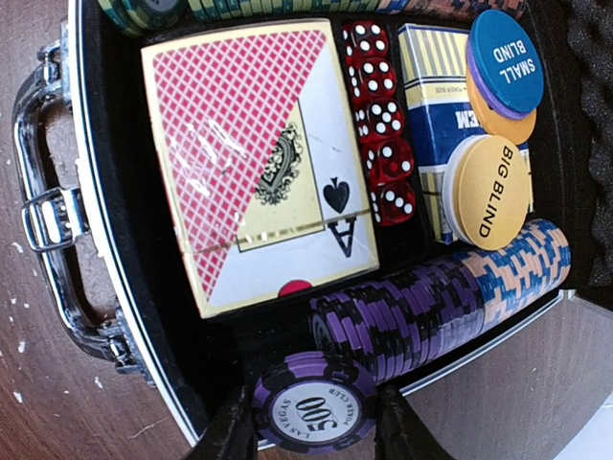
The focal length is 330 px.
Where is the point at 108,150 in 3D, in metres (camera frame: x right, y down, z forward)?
(-0.055, -0.021, 0.075)

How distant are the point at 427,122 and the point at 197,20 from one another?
0.09 metres

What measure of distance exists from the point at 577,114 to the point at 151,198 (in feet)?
0.64

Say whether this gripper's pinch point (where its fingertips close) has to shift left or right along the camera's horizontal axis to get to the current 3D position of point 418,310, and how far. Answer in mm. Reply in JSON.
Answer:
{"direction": "right", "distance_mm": 35}

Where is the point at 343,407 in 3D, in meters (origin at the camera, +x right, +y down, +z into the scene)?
(0.009, 0.052, 0.084)

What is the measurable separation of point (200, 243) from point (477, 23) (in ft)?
0.44

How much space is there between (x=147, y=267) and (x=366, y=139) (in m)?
0.09

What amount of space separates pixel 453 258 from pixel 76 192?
0.14 m

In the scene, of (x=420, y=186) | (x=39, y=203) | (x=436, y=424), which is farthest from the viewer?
(x=436, y=424)

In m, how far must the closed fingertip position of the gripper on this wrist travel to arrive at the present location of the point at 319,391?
0.01

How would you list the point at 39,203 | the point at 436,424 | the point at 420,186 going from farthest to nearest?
1. the point at 436,424
2. the point at 420,186
3. the point at 39,203

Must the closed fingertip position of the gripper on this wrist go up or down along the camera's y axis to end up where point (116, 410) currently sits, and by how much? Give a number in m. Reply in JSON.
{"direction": "down", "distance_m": 0.030}

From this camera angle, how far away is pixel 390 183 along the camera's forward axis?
4.67 inches

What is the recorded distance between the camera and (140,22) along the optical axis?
0.08 meters

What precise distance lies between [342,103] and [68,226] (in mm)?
98

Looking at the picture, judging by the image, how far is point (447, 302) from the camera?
0.11 m

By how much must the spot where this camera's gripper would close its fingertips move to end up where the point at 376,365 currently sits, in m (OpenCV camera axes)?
(0.020, -0.009, 0.007)

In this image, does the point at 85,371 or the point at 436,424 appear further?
the point at 436,424

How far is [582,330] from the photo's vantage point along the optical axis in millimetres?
228

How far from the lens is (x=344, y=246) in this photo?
109mm

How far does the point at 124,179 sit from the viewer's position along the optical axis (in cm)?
7.9

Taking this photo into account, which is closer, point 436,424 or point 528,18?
point 528,18

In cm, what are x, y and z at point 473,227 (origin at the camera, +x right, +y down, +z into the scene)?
(6.3, 0.0, 11.5)

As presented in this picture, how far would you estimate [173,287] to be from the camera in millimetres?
94

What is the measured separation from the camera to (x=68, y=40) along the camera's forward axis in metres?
0.07

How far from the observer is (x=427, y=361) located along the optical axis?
109 mm
